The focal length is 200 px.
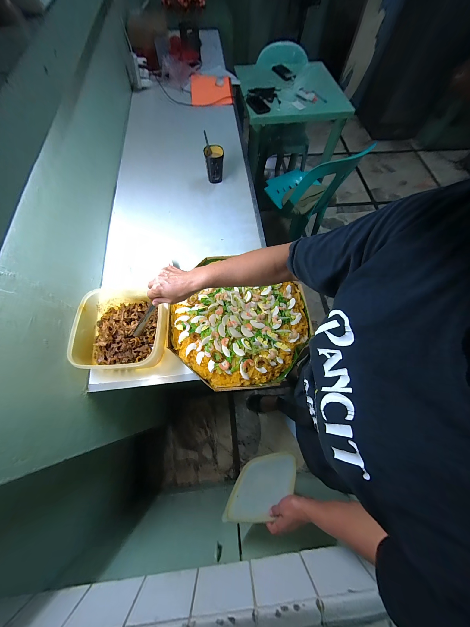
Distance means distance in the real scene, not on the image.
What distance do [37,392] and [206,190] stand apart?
0.858 metres

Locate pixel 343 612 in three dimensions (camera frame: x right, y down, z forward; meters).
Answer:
(0.188, 0.518, 0.354)

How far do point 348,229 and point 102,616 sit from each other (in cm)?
76.2

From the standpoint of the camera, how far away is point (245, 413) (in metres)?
1.176

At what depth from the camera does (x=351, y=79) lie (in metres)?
1.790

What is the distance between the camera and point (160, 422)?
995mm

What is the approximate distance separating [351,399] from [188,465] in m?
1.167

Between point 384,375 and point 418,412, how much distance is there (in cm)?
4.1

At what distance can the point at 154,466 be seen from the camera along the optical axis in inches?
40.22

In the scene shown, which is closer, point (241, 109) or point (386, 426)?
point (386, 426)

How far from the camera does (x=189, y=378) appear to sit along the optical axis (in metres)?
0.568

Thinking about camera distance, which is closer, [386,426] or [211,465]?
[386,426]

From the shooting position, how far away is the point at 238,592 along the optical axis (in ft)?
1.269

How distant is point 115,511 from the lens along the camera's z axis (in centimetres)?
82.0

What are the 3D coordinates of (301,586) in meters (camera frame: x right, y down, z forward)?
(0.125, 0.516, 0.387)

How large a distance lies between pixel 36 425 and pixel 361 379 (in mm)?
589

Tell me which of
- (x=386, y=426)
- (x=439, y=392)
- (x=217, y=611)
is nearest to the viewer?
(x=439, y=392)

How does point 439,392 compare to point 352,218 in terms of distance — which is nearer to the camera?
point 439,392

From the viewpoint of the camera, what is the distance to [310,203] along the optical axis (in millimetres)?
1190

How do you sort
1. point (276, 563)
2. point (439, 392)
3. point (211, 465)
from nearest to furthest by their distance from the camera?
1. point (439, 392)
2. point (276, 563)
3. point (211, 465)

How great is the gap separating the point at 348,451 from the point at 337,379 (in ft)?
0.249

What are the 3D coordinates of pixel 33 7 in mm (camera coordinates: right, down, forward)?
(-247, -376, 251)

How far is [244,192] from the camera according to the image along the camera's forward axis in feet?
2.765
